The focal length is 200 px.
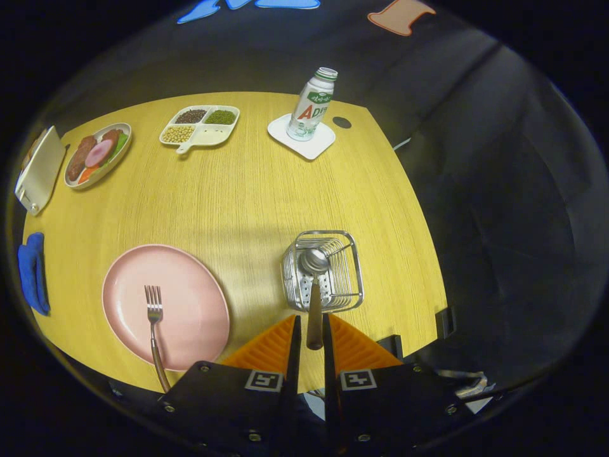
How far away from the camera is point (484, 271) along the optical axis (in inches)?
15.72

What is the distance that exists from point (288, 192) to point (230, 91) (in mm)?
445

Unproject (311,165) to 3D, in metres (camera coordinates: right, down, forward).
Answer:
(0.013, -0.143, 0.392)

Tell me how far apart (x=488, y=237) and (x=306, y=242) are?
0.514m

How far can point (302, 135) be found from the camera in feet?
1.294

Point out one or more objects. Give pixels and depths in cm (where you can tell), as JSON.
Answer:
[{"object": "fork", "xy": [154, 311], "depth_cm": 20.0}, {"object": "spoon", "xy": [314, 279]}, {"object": "pink plate", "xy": [189, 317], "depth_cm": 21.7}, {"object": "wire cutlery holder", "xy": [347, 285]}, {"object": "bottle", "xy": [314, 105], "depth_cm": 30.8}, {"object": "white coaster", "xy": [309, 147], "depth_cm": 40.6}]

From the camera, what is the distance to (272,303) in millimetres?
268

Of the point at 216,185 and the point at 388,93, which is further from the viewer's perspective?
the point at 388,93

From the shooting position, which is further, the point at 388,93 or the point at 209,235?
the point at 388,93

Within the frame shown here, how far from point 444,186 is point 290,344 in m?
0.645

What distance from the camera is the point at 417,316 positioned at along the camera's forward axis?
319mm

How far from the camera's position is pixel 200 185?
1.002 feet

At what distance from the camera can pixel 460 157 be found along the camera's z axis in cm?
43.0

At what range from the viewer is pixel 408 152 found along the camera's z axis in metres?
0.627

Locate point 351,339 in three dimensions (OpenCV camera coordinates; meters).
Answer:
(0.027, 0.076, 0.103)

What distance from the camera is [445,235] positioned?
21.09 inches

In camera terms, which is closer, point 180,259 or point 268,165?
point 180,259

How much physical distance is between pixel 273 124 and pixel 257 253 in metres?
0.331
